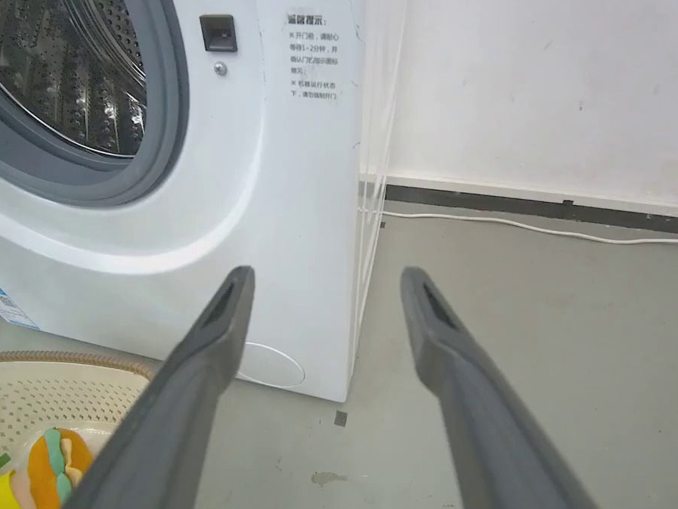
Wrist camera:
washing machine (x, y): (212, 177)
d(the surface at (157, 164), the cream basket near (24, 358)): 32.7 centimetres.
